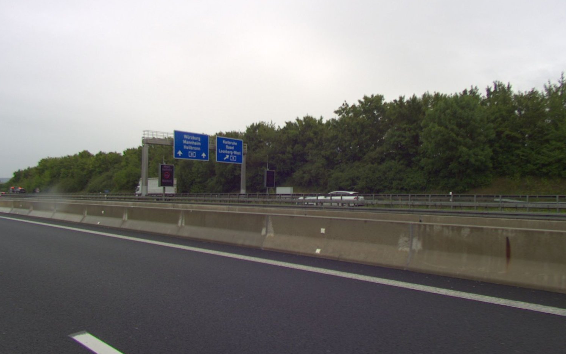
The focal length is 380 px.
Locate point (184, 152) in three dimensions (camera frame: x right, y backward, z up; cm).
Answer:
(-1277, -4885, 312)

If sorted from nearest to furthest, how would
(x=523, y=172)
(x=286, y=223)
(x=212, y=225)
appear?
(x=286, y=223) → (x=212, y=225) → (x=523, y=172)

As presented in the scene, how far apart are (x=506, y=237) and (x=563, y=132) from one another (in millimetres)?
38365

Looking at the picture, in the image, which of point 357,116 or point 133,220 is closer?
point 133,220

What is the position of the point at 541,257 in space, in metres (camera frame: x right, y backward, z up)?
(3.65, -5.40, -1.10)

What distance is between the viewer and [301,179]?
183ft

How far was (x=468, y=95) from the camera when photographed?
46.8 m

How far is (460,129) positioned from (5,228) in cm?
3968

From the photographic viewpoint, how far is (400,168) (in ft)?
147

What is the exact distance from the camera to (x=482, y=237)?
5933 millimetres

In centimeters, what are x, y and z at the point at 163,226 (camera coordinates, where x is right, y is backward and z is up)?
(-372, -1176, -151)

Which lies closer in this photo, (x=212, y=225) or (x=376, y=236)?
(x=376, y=236)

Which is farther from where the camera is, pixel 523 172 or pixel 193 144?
pixel 193 144

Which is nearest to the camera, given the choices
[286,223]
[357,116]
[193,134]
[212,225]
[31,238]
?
[286,223]

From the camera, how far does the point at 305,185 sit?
55.1 m

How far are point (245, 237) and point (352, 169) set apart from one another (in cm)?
4231

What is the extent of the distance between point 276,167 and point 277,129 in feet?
30.6

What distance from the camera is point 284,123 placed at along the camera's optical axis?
6283cm

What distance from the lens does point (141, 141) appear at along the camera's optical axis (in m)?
45.8

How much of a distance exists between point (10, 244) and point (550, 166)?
43.5 m

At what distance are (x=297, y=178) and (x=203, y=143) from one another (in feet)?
46.6

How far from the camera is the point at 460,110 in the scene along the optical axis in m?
38.6

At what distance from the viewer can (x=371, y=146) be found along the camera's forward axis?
52.0 meters
